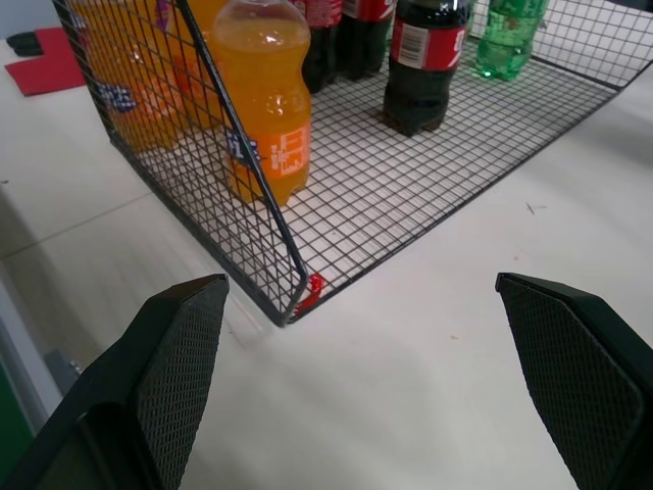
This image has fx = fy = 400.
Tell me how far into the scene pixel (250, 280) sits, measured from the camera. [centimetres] 24.5
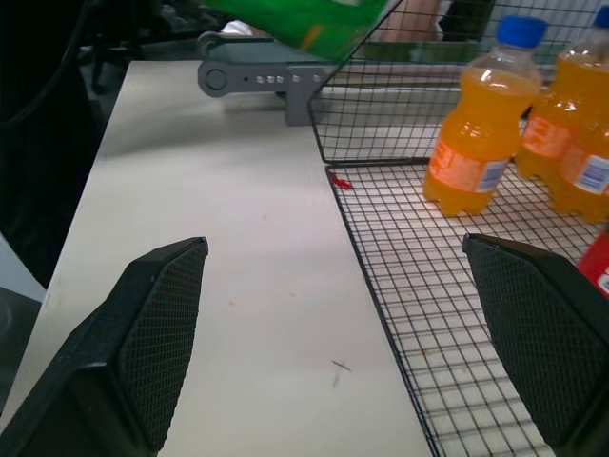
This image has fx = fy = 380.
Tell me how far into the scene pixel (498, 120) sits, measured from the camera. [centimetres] 28.6
